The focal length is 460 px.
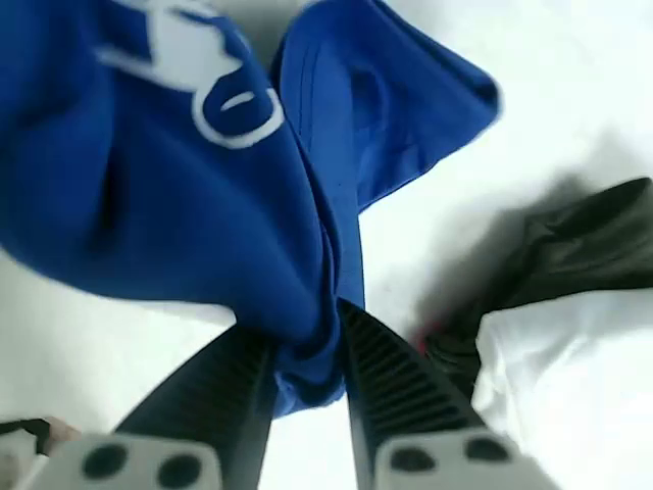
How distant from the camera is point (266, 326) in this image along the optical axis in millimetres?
121

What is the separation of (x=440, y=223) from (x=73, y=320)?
194 mm

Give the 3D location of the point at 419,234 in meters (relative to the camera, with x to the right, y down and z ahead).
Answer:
(0.043, -0.006, 0.236)

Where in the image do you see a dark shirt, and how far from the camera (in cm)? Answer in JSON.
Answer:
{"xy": [582, 246], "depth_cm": 21.2}

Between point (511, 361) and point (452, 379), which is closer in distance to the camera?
point (511, 361)

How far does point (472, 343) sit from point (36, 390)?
23.1 cm

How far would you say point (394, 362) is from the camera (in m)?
0.108

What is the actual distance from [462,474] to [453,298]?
0.605ft

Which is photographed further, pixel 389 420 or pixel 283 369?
pixel 283 369

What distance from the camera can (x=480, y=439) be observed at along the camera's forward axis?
3.09 inches

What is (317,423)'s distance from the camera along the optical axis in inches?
10.62

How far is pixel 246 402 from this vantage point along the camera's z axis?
93 millimetres

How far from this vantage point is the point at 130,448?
73 mm

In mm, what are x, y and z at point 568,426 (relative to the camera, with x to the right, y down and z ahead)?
(95, 74, 189)

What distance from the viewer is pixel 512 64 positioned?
0.212 meters

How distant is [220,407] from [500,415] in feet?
0.481

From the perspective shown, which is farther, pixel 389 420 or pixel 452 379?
pixel 452 379

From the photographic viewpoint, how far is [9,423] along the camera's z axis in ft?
0.830
